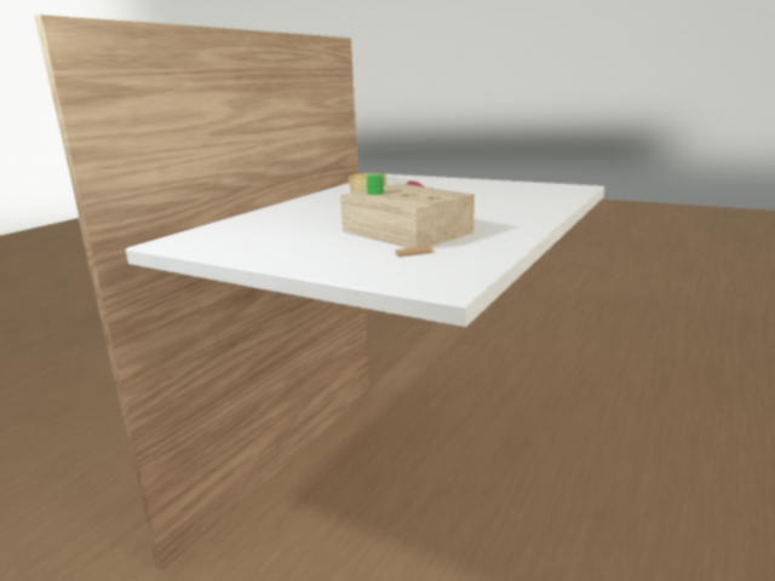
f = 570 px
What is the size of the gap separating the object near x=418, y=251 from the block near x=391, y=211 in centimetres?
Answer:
0.8cm
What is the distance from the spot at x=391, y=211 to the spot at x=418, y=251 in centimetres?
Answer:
9.8cm
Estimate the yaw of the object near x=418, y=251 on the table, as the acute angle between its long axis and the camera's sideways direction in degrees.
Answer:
17°
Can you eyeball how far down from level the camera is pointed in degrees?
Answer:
20°
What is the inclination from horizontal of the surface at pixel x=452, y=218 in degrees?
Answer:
90°
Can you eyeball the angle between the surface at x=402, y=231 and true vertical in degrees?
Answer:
0°
